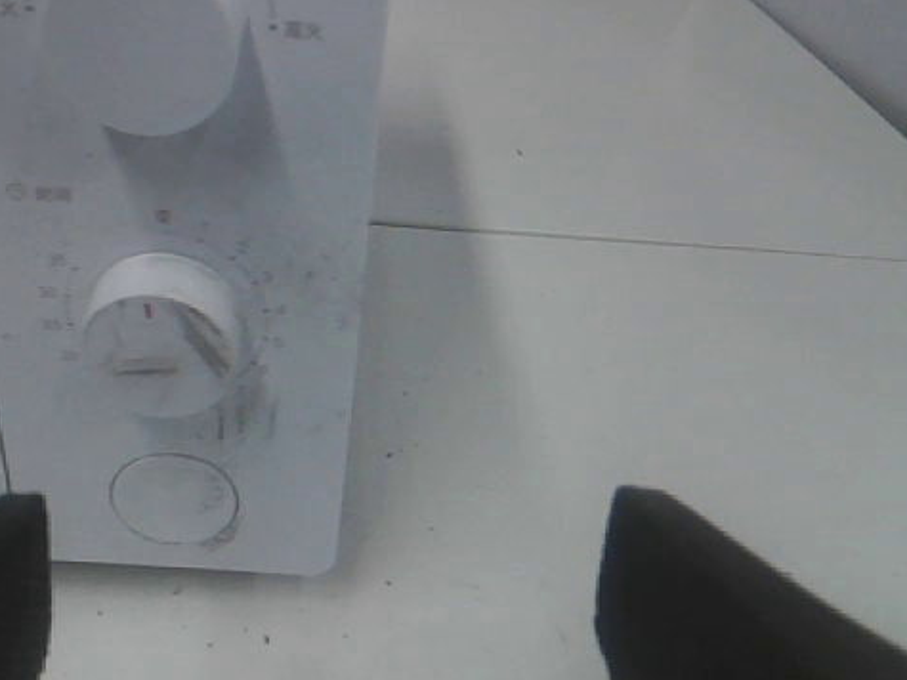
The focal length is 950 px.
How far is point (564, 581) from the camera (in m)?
0.31
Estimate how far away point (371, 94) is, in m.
0.20
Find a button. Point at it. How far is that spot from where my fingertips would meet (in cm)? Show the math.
Where the fingertips would meet: at (327, 557), depth ≈ 12.0 cm
Button: at (172, 497), depth ≈ 26.8 cm
Forward = object depth − fingertip depth = 26.8 − 12.0 = 14.8 cm
Right of the fingertips ≈ -4.3 cm
Down from the fingertips ≈ 2.1 cm
Distance = √(forward² + right² + down²) = √(14.8² + (-4.3)² + 2.1²) = 15.6 cm
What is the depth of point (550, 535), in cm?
33.0
